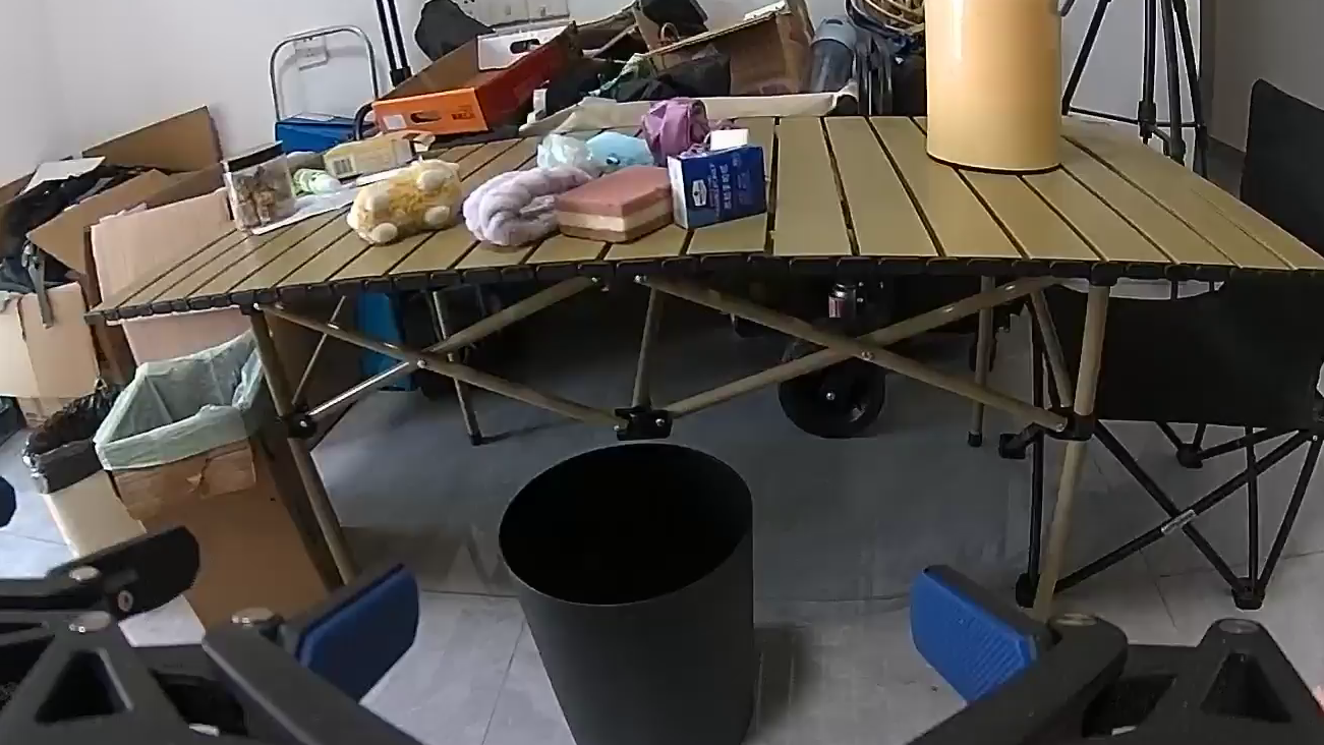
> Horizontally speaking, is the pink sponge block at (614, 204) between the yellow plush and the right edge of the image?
yes
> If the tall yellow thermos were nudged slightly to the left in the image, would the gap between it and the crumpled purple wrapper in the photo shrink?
yes
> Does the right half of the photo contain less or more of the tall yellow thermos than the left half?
more
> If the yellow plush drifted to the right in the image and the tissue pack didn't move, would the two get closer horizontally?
yes
